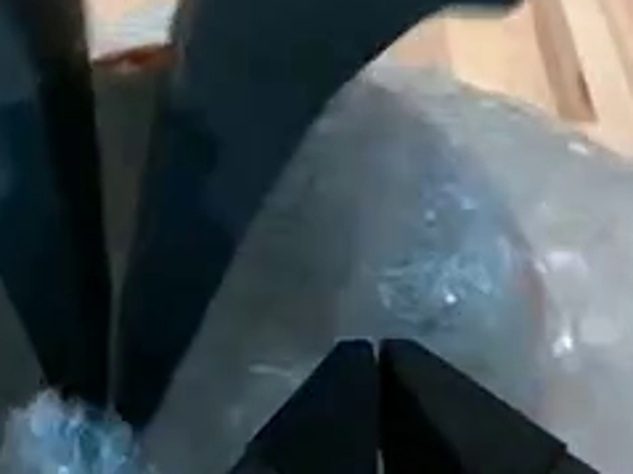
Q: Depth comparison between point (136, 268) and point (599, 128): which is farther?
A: point (599, 128)
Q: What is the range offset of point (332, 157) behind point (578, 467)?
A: about 62 millimeters
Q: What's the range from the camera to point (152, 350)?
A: about 115 millimeters
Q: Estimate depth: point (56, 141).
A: about 95 millimeters
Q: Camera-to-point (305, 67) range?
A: about 90 millimeters
